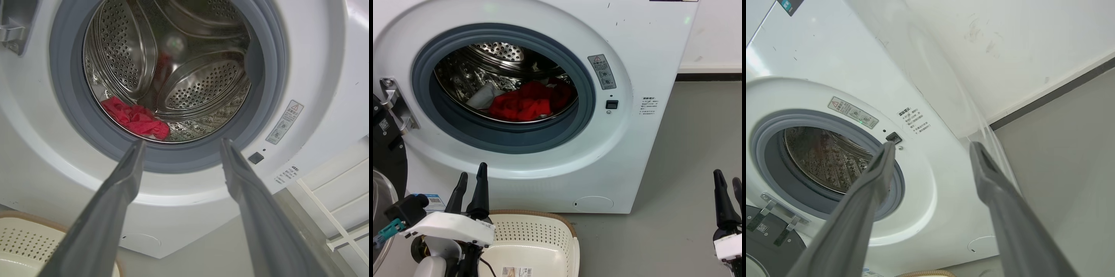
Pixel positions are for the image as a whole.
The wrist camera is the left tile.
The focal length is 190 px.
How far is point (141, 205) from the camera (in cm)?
41.2
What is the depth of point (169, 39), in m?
0.593
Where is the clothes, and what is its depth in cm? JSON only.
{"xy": [133, 119], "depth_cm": 46.8}
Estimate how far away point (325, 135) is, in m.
0.314
